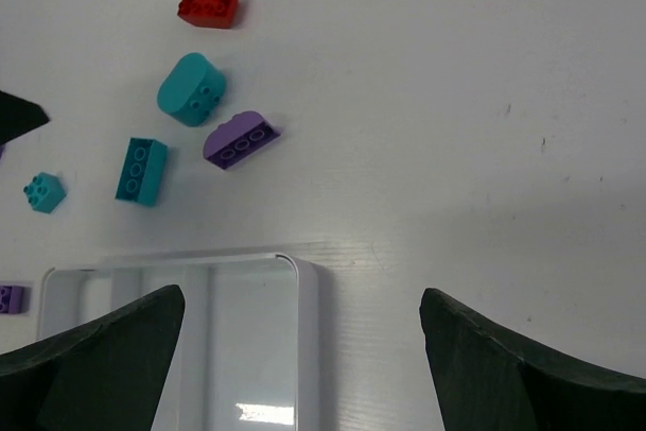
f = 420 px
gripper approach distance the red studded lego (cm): 35.7
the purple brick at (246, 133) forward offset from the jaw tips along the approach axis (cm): 21.2
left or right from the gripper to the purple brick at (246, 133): left
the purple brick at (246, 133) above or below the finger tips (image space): above
